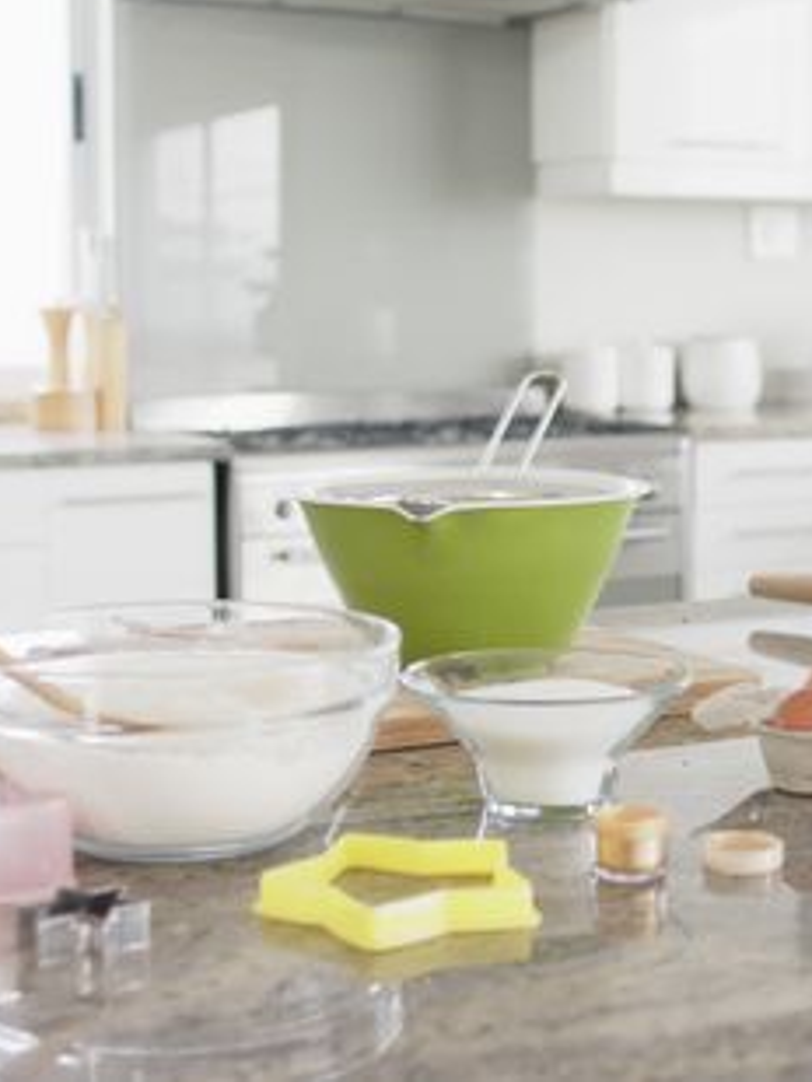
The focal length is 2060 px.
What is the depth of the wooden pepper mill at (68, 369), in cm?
393.0
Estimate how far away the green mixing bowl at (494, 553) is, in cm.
150.5
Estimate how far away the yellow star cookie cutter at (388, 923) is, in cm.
98.8
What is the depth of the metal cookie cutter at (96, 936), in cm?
92.7
